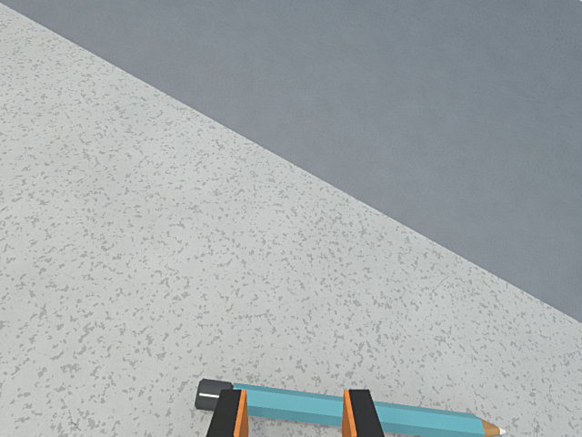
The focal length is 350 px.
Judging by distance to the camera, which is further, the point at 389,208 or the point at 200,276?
the point at 389,208

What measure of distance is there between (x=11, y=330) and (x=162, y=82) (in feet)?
3.93

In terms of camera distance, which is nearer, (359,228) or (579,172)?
(359,228)

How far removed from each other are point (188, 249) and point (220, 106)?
1091 mm

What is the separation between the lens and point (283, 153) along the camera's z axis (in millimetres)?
1084

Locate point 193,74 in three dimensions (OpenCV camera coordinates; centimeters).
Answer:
(-34.4, -50.7, 121.8)

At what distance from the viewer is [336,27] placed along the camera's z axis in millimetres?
1682

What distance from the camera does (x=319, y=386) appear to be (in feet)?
0.42

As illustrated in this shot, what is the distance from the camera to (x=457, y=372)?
0.14 m

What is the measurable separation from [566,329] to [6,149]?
0.901 feet

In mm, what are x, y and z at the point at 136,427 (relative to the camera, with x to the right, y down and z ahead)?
(-48, 65, 108)

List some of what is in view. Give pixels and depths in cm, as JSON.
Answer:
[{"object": "pencil", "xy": [332, 411], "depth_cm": 11.5}]

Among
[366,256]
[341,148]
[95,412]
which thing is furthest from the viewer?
[341,148]

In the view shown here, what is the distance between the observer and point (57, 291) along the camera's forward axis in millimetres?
126

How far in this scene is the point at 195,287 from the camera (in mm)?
139

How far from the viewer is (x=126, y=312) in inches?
5.01

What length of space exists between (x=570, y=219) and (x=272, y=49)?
128.6 cm

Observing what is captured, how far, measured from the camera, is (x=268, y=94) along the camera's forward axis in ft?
4.09
